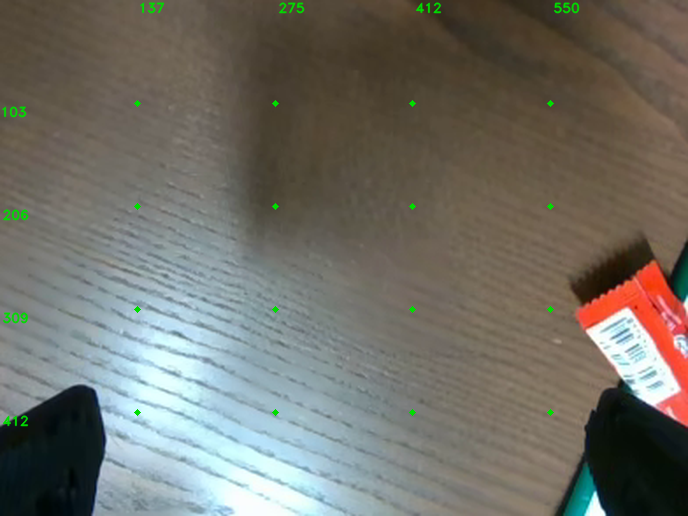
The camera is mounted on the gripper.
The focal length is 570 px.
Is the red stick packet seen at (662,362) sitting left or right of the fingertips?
Right
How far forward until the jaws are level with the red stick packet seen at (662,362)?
7.8 cm
